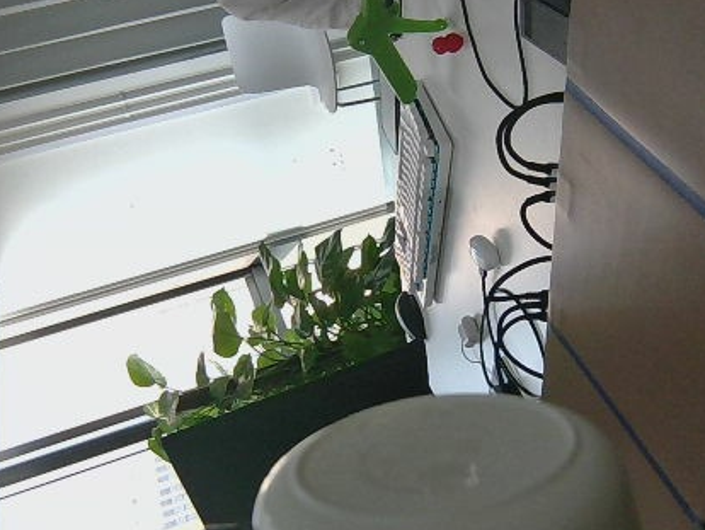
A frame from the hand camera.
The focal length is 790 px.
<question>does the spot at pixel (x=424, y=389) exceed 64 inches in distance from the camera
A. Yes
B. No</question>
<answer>B.</answer>
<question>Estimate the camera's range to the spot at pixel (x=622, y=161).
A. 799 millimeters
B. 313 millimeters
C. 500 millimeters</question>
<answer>C.</answer>
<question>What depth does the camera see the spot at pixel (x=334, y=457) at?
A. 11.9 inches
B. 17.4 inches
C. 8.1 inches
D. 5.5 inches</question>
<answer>D.</answer>
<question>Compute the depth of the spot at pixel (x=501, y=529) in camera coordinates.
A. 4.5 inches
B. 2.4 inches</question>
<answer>A.</answer>
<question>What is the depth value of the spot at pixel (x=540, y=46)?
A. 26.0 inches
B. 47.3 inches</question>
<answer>A.</answer>
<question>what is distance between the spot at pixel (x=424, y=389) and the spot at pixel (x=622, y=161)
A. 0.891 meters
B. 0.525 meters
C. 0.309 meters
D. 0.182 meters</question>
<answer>B.</answer>
